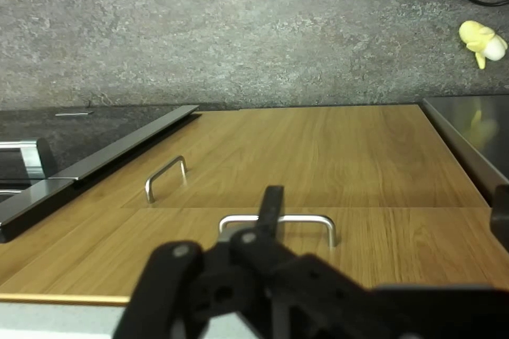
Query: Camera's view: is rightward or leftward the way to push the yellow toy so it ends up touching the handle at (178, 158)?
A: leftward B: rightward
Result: A
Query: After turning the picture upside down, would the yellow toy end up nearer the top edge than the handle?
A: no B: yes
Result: A
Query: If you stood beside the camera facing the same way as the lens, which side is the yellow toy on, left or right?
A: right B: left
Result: A
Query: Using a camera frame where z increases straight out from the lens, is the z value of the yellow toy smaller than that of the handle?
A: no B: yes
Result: A
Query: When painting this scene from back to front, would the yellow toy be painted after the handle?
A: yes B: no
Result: B
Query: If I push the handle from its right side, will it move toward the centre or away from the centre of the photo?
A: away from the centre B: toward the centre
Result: A
